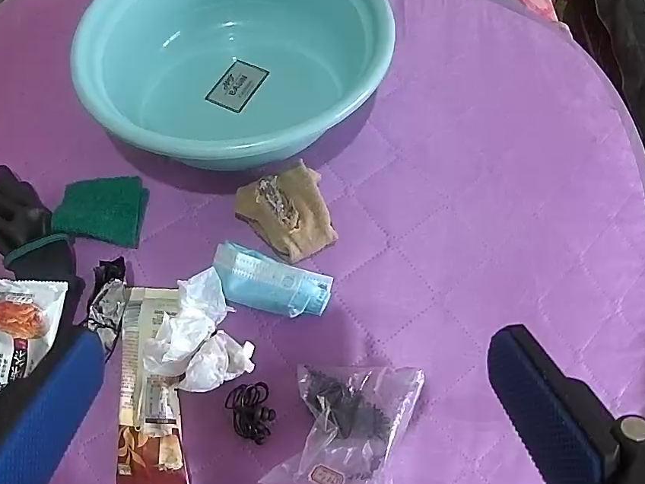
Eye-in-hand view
How long is the blue tissue pack from one end to the other, in cm?

about 9 cm

Tell me how wide the blue tissue pack is. [cm]

about 4 cm

Please determine how far apart the teal basin at (225, 49) and the green cloth at (107, 210) are. [cm]

about 21 cm

